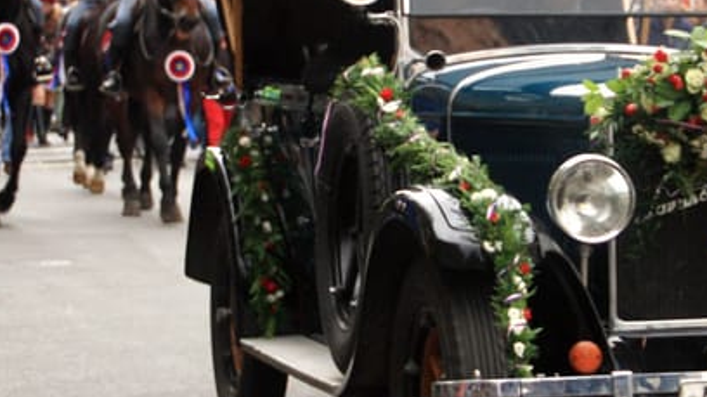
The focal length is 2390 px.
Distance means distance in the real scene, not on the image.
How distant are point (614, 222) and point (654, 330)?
1.62ft

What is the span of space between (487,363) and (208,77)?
14.6m

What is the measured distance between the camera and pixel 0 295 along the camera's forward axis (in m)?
14.9

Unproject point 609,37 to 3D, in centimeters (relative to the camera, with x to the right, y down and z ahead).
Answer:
(93, -59, 867)

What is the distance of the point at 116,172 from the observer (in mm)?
28625

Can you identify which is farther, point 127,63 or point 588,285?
point 127,63

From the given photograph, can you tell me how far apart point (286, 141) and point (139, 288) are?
5.99 meters

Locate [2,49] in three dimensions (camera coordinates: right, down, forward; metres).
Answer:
(-2.92, -1.24, 20.14)

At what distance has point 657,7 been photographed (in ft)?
28.7

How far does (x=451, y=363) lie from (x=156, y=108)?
14255mm

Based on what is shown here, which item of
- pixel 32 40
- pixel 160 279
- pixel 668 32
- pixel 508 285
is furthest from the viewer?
pixel 32 40

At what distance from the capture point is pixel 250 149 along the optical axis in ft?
32.2

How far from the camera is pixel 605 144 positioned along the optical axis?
7389 millimetres

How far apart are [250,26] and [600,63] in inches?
91.2

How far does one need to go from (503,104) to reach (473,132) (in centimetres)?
13

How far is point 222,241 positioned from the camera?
10065mm

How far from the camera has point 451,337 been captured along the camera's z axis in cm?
701

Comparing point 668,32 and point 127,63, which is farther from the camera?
point 127,63

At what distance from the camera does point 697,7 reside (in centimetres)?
878

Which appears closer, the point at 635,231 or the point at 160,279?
the point at 635,231

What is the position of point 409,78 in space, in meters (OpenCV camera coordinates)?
(0.20, -0.42, 8.42)

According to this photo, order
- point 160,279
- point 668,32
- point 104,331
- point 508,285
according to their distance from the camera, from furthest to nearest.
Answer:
point 160,279
point 104,331
point 668,32
point 508,285

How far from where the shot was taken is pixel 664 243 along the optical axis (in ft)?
24.4
